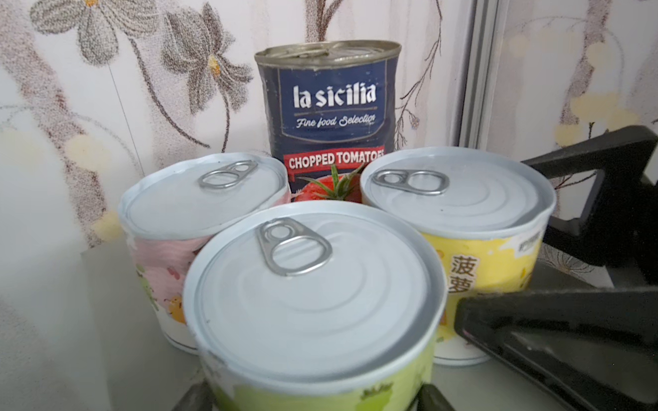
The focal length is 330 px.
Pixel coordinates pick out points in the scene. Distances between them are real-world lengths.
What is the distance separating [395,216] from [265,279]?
1.94 inches

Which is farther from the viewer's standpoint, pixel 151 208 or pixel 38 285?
pixel 38 285

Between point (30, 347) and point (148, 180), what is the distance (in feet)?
0.917

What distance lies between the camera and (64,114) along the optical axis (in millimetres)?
271

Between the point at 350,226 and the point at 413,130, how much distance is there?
54.3 cm

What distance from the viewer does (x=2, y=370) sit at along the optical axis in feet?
0.957

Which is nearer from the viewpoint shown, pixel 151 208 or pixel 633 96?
pixel 151 208

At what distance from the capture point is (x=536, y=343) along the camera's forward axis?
0.115 meters

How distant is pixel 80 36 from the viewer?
0.865ft

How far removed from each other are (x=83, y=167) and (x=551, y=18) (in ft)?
2.246

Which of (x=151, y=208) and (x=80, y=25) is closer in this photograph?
(x=151, y=208)

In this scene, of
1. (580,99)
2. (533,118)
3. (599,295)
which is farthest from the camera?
(533,118)

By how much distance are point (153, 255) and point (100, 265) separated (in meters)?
0.116

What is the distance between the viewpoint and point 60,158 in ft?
0.911

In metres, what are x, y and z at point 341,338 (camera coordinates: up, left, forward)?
(-0.029, -0.003, 0.078)

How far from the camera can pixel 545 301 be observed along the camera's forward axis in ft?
0.337

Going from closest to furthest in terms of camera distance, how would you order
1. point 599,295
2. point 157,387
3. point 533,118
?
point 599,295 → point 157,387 → point 533,118

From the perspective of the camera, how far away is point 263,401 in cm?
7.1

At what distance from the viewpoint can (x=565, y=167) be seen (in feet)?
0.543

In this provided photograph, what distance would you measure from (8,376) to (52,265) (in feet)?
0.347

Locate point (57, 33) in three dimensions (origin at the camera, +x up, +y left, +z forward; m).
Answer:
(0.127, 0.215, 0.254)

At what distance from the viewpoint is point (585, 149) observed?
16.4cm

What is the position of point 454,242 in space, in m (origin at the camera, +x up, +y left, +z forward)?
(-0.012, -0.042, 0.114)
